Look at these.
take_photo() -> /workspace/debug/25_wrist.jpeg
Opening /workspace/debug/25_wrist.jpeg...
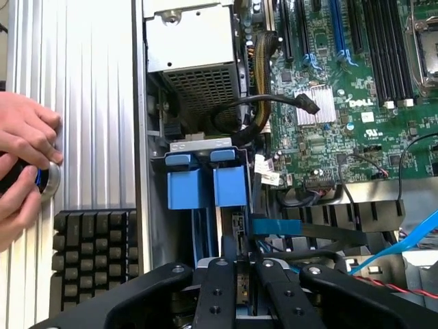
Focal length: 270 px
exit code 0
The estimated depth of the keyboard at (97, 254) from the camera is 0.316 m.
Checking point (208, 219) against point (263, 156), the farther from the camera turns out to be point (263, 156).
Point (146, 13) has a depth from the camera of 0.194 m.
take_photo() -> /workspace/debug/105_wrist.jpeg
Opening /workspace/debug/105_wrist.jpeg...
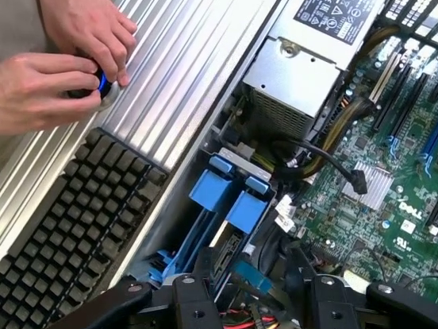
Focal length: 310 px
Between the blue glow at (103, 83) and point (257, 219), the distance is 0.295 m.
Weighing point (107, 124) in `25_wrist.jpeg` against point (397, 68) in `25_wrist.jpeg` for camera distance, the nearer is point (397, 68) in `25_wrist.jpeg`.
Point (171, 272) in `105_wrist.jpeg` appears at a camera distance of 0.249 m.
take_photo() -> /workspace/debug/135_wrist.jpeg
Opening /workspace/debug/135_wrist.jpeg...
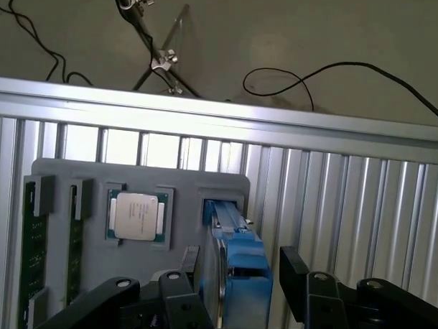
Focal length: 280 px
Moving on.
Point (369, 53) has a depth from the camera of 1.114 m.
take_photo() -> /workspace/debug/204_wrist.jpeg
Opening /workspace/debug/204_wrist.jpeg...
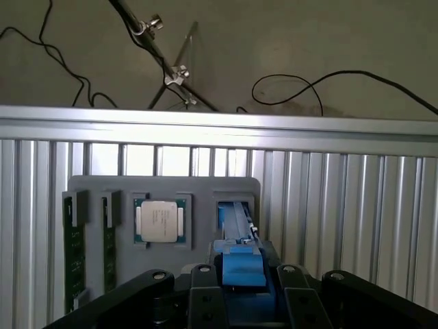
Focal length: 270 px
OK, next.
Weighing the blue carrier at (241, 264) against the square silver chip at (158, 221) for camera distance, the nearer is the blue carrier.
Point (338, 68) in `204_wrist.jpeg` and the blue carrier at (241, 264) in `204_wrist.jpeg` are 1.181 m apart.
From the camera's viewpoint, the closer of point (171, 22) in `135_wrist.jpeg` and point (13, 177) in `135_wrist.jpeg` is point (13, 177) in `135_wrist.jpeg`.
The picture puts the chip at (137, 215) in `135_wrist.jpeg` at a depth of 0.250 m.
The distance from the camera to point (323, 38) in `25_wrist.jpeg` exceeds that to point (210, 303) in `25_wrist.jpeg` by 0.246 m.
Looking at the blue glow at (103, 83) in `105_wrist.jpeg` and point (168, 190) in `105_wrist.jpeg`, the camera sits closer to point (168, 190) in `105_wrist.jpeg`.
